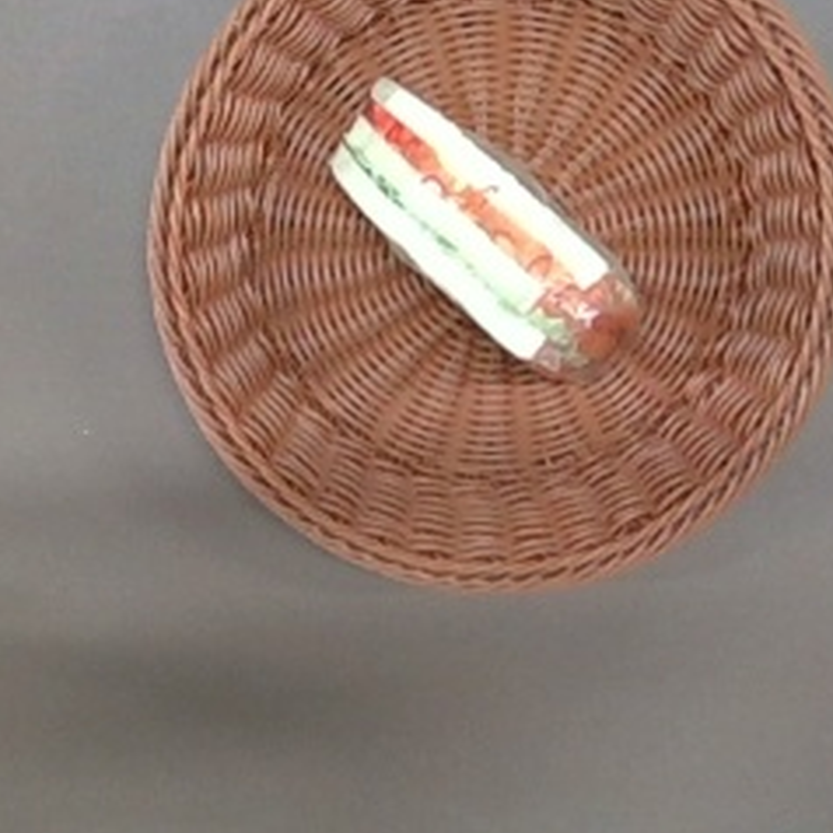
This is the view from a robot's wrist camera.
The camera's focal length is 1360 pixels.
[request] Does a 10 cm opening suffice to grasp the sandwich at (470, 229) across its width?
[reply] Yes
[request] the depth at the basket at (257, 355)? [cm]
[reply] 60.5 cm
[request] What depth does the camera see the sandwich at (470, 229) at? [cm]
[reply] 51.7 cm
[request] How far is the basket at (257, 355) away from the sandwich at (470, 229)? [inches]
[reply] 5.2 in
